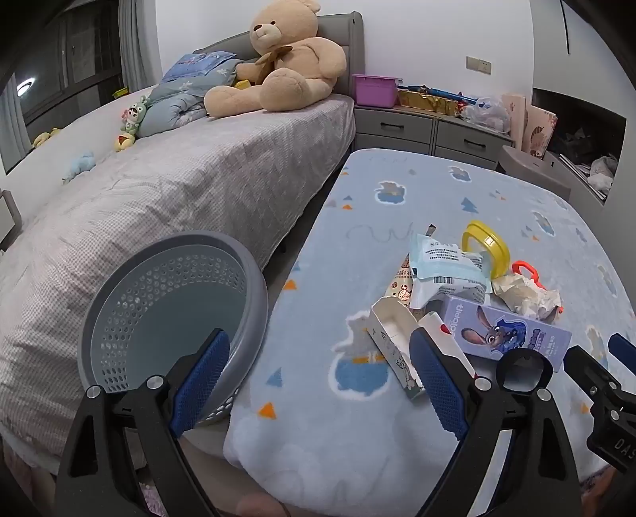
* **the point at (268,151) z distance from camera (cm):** 63.2
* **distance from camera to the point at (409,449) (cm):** 14.1
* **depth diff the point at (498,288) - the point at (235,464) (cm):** 7.7
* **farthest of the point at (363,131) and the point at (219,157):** point at (363,131)
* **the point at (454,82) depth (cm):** 98.1
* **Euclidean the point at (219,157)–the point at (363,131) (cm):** 101.2
